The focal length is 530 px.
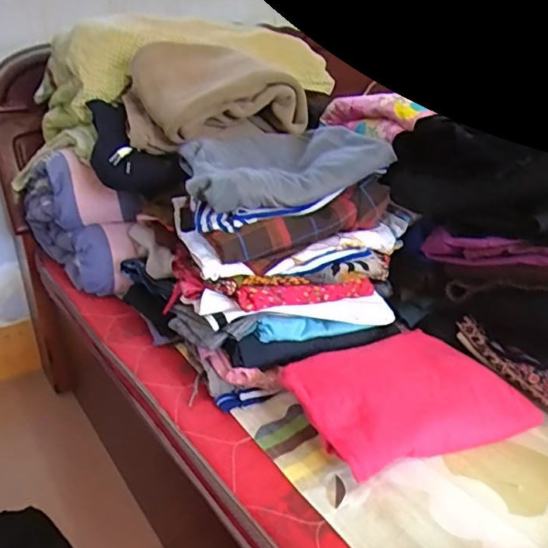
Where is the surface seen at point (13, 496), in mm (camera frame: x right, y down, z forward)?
(-795, 679, 1612)

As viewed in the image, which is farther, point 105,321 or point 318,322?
point 105,321

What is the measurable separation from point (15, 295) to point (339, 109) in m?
1.202

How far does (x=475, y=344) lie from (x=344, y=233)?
0.240 metres

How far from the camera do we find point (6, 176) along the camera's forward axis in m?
1.315

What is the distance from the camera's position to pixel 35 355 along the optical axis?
5.626 feet

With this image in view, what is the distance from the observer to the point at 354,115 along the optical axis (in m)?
0.888

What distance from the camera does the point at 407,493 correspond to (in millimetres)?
522

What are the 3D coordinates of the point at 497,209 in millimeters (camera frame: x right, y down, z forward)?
(269, -78, 640)

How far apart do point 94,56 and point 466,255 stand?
0.714 meters

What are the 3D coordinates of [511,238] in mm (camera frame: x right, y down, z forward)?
(289, -44, 646)

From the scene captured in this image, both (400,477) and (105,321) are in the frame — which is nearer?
(400,477)

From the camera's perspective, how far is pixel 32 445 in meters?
1.620

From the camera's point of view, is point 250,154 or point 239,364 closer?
point 239,364

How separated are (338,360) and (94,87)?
2.195 ft

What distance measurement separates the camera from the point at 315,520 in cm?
50.9

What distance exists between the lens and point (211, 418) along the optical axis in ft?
2.210

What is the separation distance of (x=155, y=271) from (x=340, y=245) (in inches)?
13.67

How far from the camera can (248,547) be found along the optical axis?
532 millimetres

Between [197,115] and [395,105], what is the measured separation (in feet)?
1.014

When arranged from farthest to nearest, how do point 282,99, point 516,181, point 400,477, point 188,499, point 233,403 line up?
1. point 188,499
2. point 282,99
3. point 233,403
4. point 516,181
5. point 400,477

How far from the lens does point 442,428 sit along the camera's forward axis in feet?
1.849

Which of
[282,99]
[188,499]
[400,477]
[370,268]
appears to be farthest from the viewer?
[188,499]
